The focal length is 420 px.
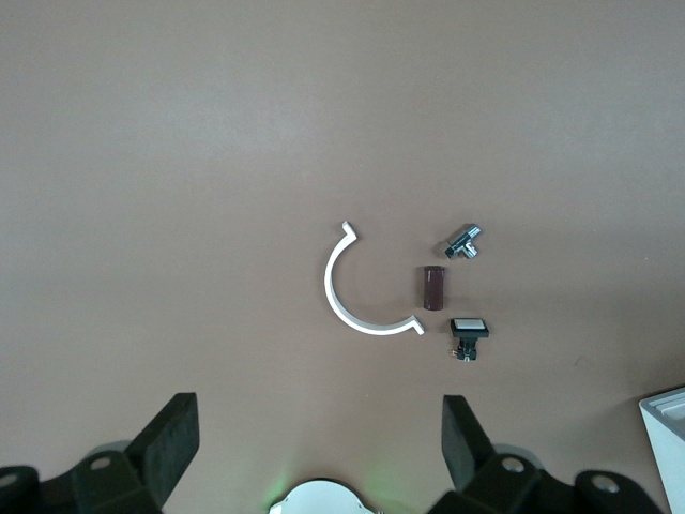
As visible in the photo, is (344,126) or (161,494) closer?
(161,494)

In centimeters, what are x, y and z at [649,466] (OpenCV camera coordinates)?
(48.5, 32.8, 65.9)

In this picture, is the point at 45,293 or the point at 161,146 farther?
the point at 45,293

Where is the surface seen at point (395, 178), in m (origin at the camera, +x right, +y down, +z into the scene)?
(0.071, -0.119, 0.591)

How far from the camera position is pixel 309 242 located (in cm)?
62.1

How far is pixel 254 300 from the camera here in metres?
0.649

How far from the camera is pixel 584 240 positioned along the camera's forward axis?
58.9 cm

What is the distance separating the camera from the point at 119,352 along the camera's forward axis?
27.08 inches

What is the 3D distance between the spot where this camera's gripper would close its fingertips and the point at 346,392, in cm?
52.9

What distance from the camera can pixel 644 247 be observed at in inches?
23.03

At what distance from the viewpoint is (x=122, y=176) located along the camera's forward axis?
2.036ft

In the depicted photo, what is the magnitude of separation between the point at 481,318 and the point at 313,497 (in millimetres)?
408

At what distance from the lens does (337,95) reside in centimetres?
57.2

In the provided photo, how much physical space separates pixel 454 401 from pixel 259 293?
20.97 inches

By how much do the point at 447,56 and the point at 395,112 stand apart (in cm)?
9.9

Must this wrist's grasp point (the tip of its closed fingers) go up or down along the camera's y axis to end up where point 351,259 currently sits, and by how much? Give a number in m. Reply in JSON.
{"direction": "up", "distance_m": 0.065}

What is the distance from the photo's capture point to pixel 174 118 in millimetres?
596

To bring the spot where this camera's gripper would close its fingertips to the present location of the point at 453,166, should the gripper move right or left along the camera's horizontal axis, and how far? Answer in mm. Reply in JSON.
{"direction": "right", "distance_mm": 161}

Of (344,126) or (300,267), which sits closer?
(344,126)

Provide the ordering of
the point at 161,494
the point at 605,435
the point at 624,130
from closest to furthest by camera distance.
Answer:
the point at 161,494 → the point at 624,130 → the point at 605,435

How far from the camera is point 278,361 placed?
66.9cm

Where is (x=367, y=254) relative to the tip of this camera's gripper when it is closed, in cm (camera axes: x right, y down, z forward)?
(4.3, -7.3, 45.4)

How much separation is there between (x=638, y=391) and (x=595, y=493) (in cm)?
68.6

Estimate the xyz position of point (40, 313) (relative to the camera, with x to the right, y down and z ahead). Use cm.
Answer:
(-50.8, 8.6, 68.3)

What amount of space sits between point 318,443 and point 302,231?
14.21 inches

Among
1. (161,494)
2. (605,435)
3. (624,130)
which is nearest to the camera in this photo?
(161,494)

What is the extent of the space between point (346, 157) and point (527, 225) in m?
0.276
